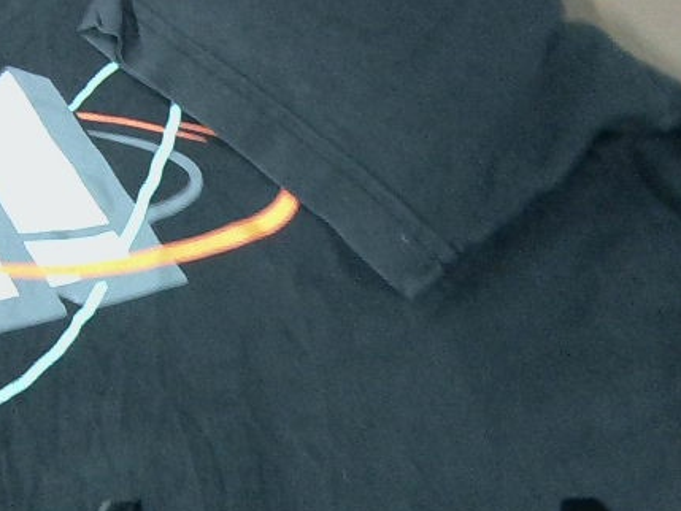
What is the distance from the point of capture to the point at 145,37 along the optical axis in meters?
0.309

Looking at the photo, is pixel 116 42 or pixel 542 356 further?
pixel 116 42

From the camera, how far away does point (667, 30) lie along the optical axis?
27.7cm

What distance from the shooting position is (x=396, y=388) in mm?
265

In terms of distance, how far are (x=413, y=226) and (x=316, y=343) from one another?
58 mm

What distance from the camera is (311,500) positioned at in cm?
26.8

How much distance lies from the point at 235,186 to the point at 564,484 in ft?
0.540

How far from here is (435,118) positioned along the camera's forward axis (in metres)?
0.266

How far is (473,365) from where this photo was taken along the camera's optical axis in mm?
261

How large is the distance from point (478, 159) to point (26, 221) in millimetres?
193

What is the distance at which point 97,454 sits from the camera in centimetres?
28.8

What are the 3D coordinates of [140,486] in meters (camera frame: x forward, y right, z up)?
(0.283, -0.078, -0.090)

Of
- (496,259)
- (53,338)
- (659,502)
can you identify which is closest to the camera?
(659,502)

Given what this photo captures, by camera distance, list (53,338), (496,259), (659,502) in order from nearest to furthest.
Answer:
(659,502)
(496,259)
(53,338)

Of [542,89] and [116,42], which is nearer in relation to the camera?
[542,89]

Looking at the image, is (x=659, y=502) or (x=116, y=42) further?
(x=116, y=42)

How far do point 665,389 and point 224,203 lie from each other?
6.86 inches

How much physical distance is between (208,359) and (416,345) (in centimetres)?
8.1

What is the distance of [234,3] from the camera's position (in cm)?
29.6

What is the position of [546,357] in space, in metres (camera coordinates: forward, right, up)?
(0.255, 0.070, -0.035)

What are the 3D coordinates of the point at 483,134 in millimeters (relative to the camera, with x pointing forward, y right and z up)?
(262, 50, 43)

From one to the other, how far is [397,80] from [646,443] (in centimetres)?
15.0

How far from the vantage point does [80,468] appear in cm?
28.9
